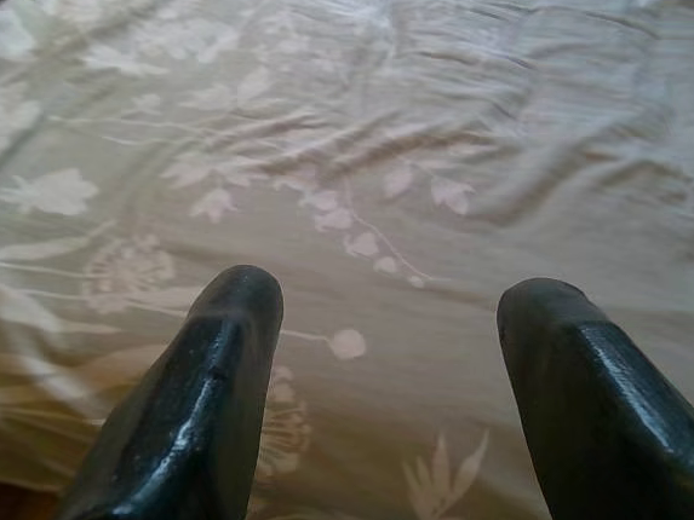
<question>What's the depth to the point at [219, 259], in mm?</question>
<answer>325 mm, roughly.</answer>
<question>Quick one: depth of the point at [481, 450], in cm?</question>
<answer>I'd say 28.0 cm.</answer>
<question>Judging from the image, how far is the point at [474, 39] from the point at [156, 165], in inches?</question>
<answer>I get 13.4 in.</answer>
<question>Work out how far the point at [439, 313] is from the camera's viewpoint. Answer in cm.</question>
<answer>I'd estimate 31.6 cm.</answer>
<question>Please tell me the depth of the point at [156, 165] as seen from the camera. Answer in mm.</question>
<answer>Depth: 362 mm.</answer>
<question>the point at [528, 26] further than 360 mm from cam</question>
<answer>Yes</answer>
